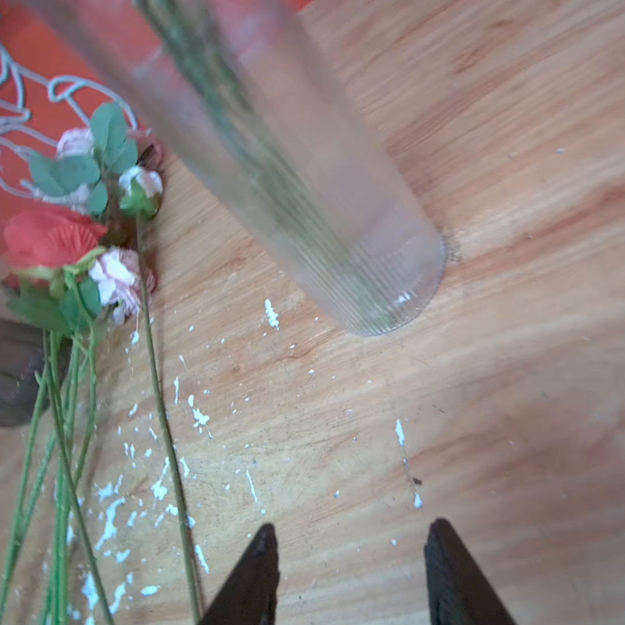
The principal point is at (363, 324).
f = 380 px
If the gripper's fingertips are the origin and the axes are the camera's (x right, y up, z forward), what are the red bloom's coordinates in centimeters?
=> (-27.7, 12.2, 25.5)
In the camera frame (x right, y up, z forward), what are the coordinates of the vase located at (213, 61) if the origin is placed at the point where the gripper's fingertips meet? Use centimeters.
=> (-4.7, 13.2, 3.6)
